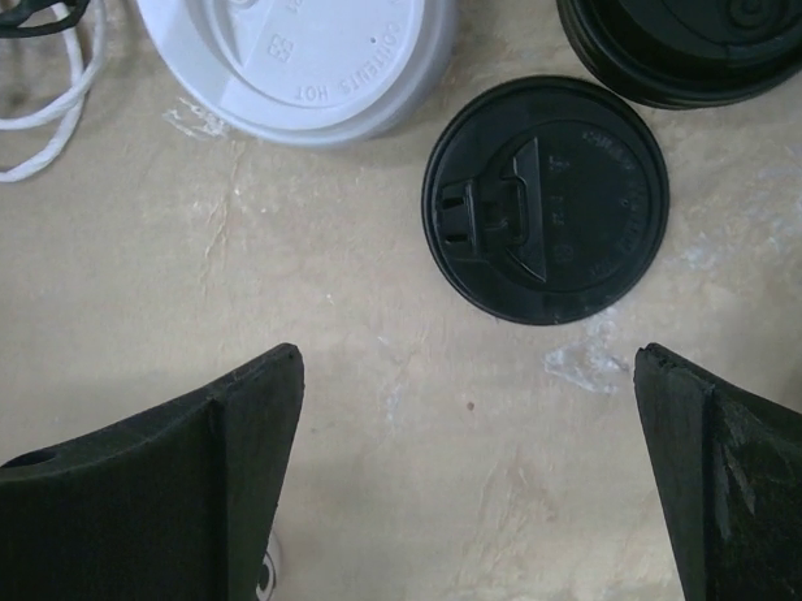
<question>Imagine someone sliding the white lid located at (308, 55) over to the black lid located at (546, 194). Right or left, in the image?
A: right
B: left</question>
<answer>A</answer>
<question>Toward the black lid located at (546, 194), does the white lid located at (308, 55) need to move up or down in the image?
A: down
B: up</question>
<answer>A</answer>
